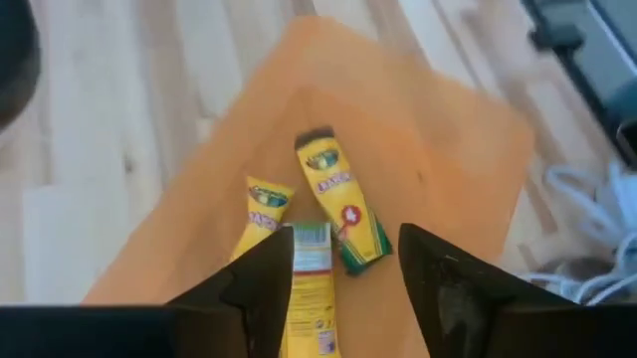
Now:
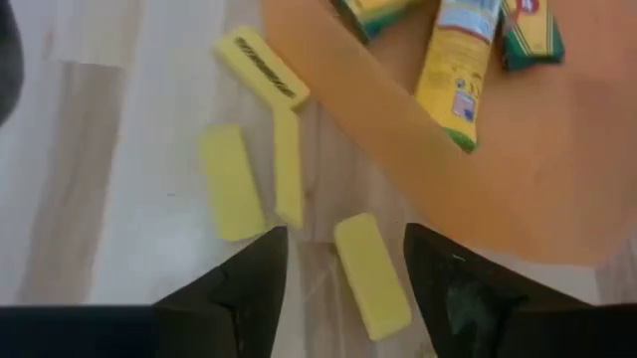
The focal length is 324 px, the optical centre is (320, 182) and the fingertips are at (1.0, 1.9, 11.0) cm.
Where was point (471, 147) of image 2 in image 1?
out of view
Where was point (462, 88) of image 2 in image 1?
[321, 327]
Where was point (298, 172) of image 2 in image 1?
out of view
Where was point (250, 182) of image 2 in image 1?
out of view
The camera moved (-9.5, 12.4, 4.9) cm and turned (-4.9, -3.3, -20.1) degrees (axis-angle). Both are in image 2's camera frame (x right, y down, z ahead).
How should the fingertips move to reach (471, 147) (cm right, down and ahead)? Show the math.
Match in image 1: out of view, so can't triangulate
Depth: about 16.9 cm
Right of the camera = (x - centre x) * depth / focal length = (471 - 320) * 16.9 / 324 = 7.9 cm
Down from the camera = (y - centre y) * depth / focal length = (147 - 182) * 16.9 / 324 = -1.8 cm
From the fingertips = (right, down, depth) - fingertips = (7.9, -1.8, 16.9) - (1.0, 1.9, 11.0) = (6.9, -3.7, 5.9) cm
Is that point where the fingertips would close? no
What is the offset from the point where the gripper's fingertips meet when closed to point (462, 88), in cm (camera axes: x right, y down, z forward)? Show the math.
Match in image 1: (321, 327)
Lens distortion: small
With the camera's turn undone = (321, 327) rotated by (4.9, 3.3, 20.1) degrees = (295, 290)
Parallax in y = 290 - 88 = 202 px
Pixels from centre = 290 - 182 = 108 px
Depth = (focal length * move down - pixels from centre * move ahead) / parallax = (324 * 12.4 - 108 * 4.9) / 202 = (4017.6 - 529.2) / 202 = 3488.4 / 202 = 17.3 cm
Right of the camera = (x - centre x) * depth / focal length = (462 - 320) * 17.3 / 324 = 7.6 cm
Down from the camera = (y - centre y) * depth / focal length = (88 - 182) * 17.3 / 324 = -5.0 cm
From the fingertips = (right, down, depth) - fingertips = (7.6, -5.0, 17.3) - (1.0, 1.9, 11.0) = (6.6, -6.9, 6.3) cm
Is that point where the fingertips would close? no
